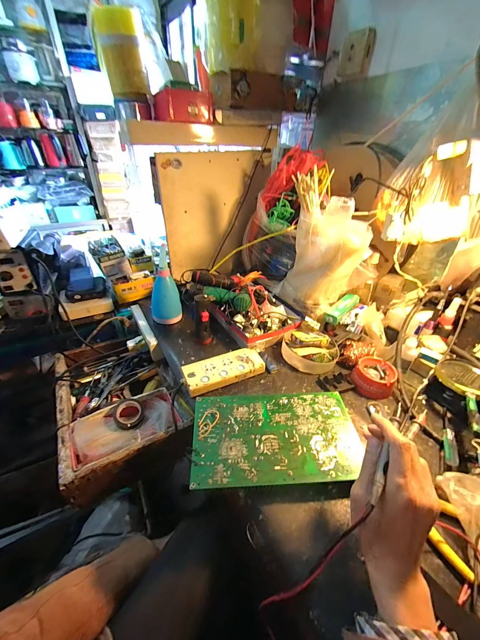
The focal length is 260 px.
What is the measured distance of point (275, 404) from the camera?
1.608ft

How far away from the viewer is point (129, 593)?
1.319 ft

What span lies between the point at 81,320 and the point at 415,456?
32.27 inches

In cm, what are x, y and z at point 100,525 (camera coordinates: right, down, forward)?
(-44.4, 65.5, 83.0)

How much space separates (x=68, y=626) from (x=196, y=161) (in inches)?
35.63

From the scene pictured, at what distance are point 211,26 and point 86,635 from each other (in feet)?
3.817

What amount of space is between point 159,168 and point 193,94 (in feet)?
0.687

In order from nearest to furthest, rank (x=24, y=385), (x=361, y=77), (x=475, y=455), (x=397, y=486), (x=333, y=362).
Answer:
(x=397, y=486) → (x=475, y=455) → (x=333, y=362) → (x=361, y=77) → (x=24, y=385)

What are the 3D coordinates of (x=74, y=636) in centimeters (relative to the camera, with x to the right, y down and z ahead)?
(-21.5, 41.1, 33.8)

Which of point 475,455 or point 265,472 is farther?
point 475,455

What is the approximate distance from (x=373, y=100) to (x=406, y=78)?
0.278ft

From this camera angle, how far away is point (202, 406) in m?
0.479

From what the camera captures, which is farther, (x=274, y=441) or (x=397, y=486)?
(x=274, y=441)

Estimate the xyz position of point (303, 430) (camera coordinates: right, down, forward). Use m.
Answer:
(0.109, 0.191, 0.448)

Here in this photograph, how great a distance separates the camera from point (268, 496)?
401mm

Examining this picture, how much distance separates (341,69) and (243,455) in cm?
100.6

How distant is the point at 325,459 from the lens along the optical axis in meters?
0.410

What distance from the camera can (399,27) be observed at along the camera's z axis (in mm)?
611

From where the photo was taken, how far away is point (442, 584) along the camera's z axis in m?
0.325

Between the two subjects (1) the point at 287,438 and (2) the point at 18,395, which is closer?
(1) the point at 287,438

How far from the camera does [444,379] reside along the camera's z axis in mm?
520

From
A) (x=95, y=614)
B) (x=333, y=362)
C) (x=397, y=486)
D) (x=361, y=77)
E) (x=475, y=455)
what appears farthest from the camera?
(x=361, y=77)

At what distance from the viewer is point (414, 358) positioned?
23.46 inches
